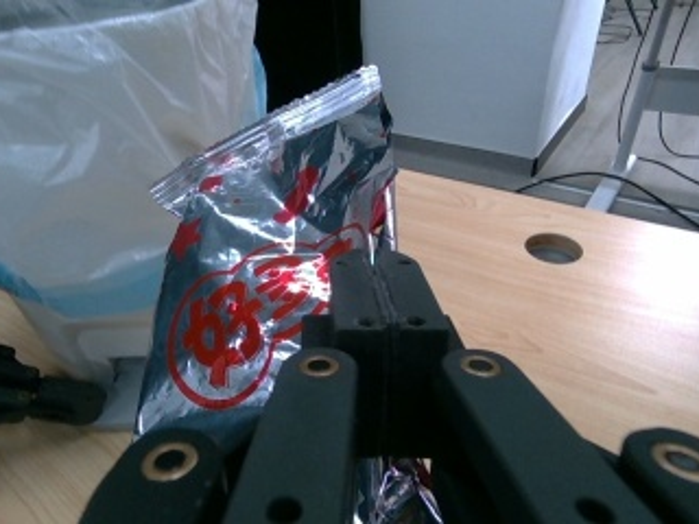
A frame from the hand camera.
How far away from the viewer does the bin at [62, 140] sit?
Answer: 0.7 ft.
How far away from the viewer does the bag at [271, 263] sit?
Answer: 0.4 ft.
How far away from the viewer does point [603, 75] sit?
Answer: 8.7 ft.
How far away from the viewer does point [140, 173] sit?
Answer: 0.7 ft.
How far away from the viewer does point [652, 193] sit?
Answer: 5.4 ft.
